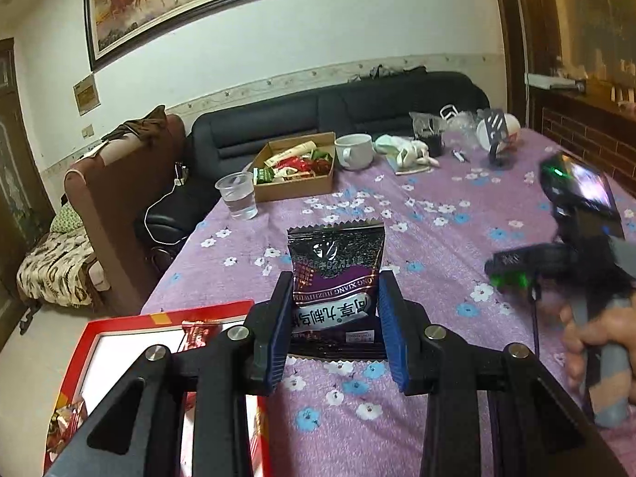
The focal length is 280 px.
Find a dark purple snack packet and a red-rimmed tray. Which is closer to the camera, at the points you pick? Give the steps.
Dark purple snack packet: pixel (335, 259), depth ~ 11.3 cm
Red-rimmed tray: pixel (118, 340), depth ~ 25.6 cm
Depths: 11.3 < 25.6
Closer to the camera: dark purple snack packet
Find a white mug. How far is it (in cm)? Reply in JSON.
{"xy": [353, 147], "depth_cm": 60.4}
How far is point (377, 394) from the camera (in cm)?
20.3
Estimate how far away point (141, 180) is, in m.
1.229
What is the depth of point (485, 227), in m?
0.379
